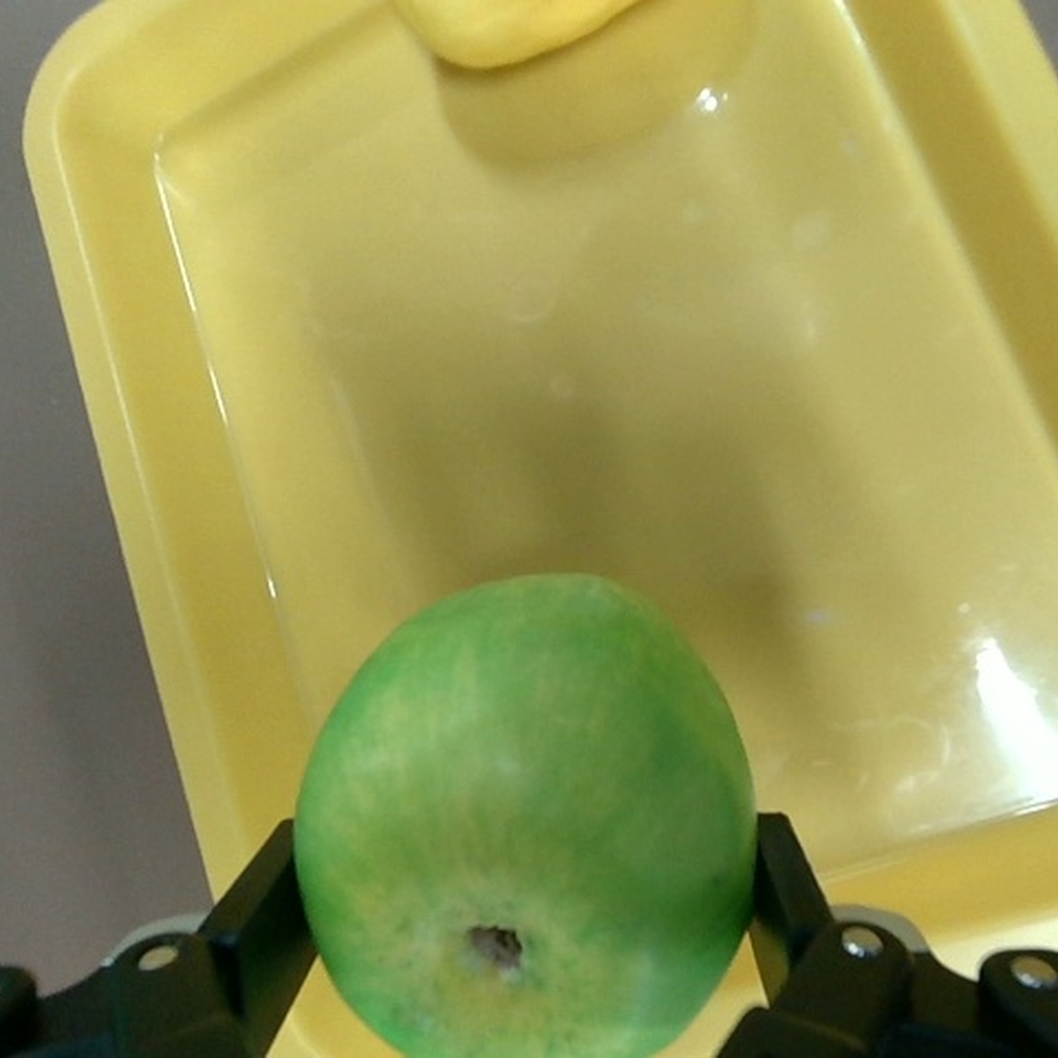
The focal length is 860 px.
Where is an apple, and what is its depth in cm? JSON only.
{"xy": [525, 810], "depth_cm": 11.4}
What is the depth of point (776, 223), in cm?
22.4
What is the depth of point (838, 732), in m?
0.208
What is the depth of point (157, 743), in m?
0.269
